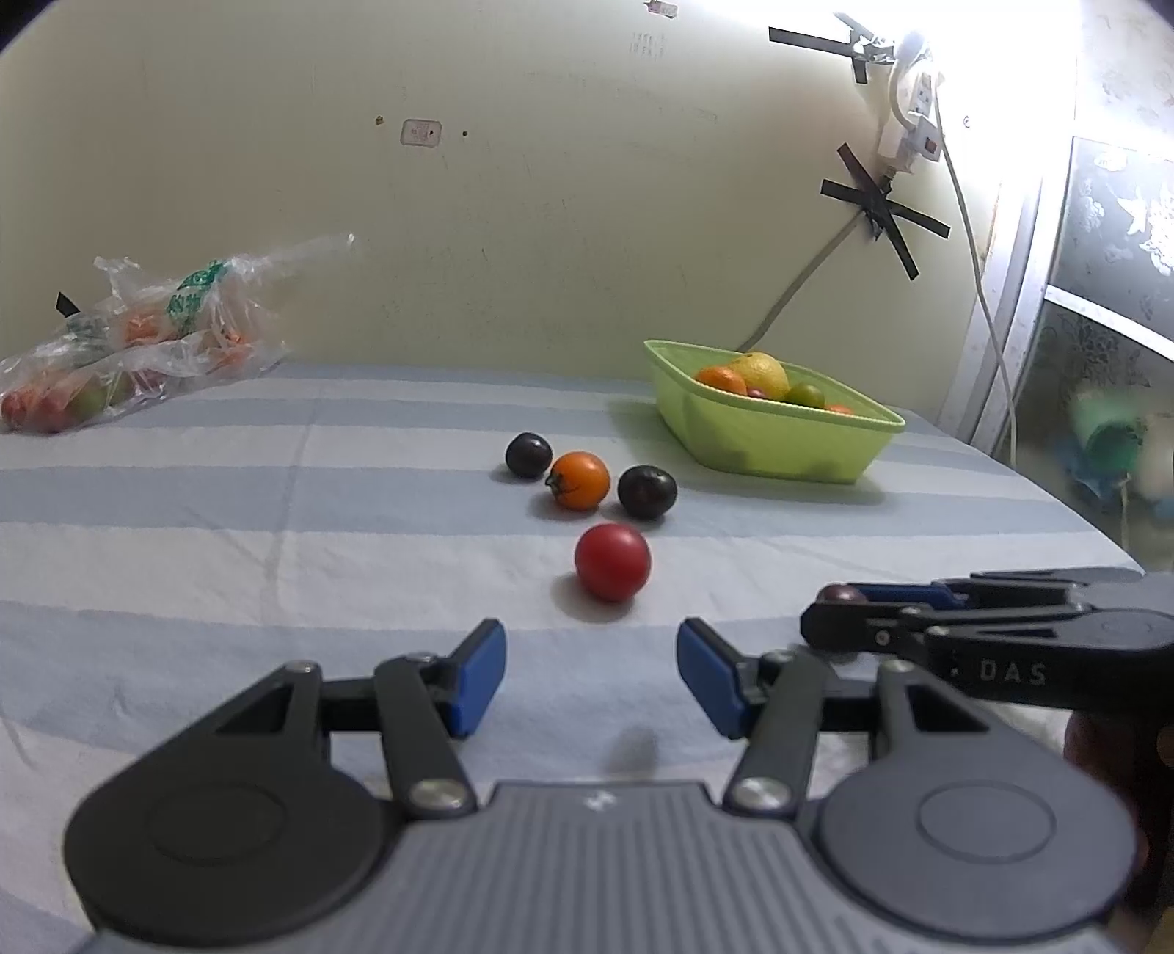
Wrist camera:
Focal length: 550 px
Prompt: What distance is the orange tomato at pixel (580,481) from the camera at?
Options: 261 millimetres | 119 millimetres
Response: 261 millimetres

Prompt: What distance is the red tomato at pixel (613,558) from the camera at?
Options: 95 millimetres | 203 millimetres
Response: 203 millimetres

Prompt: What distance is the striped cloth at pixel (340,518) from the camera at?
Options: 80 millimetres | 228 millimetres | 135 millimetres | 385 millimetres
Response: 228 millimetres

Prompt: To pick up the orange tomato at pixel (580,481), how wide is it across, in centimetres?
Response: 2.9 centimetres

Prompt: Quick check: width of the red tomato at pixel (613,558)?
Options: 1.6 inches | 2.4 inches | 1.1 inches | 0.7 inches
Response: 1.1 inches

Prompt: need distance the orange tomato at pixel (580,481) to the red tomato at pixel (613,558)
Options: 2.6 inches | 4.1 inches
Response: 2.6 inches

